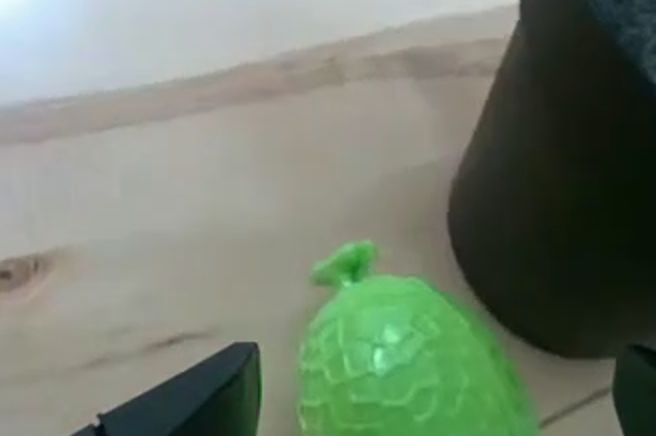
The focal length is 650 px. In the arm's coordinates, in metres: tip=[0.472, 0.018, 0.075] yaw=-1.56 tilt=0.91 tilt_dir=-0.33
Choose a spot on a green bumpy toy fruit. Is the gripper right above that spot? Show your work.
Green bumpy toy fruit: pixel (419, 431)
Where the gripper would land: (399, 398)
Offset right in the image ≈ 0.004 m
Offset up in the image ≈ -0.005 m
Image right, in the arm's axes = (cos(yaw), sin(yaw)) = (cos(-1.56), sin(-1.56)) = (0.011, -1.000)
Image up, in the arm's axes = (-sin(yaw), cos(yaw)) = (1.000, 0.011)
Move = offset right × image right + offset up × image up = 0.004 × (0.011, -1.000) + (-0.005) × (1.000, 0.011) = (-0.005, -0.004) m
Goal = tip + move = (0.472, 0.018) + (-0.005, -0.004) = (0.467, 0.014) m
Distance to move = √((-0.005)² + (-0.004)²) = 0.006 m
Lined up (within 0.02 m)? 0.006 < 0.02, so yes
